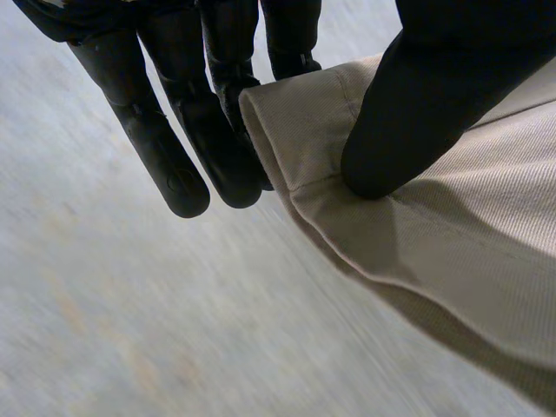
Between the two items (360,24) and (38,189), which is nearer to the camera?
(38,189)

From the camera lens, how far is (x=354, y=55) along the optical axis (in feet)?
2.484

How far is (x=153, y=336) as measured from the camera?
0.521 m

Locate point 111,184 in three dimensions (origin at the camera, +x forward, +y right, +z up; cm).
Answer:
(60.1, -29.6, 4.8)

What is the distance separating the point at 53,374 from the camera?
49.1 centimetres

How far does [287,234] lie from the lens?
1.963ft

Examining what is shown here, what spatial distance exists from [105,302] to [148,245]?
10.8cm

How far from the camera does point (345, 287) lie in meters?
0.577

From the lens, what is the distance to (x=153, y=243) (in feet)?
1.873

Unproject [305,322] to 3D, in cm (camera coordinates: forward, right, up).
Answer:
(54.9, 4.3, -18.0)

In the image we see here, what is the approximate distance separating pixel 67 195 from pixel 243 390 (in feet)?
1.436

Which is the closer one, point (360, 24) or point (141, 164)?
point (141, 164)

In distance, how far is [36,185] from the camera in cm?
58.8

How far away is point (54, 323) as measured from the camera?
0.515 m

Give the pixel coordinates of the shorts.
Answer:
(469, 244)

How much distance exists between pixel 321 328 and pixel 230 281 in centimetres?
16.5

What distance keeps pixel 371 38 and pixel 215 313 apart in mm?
684
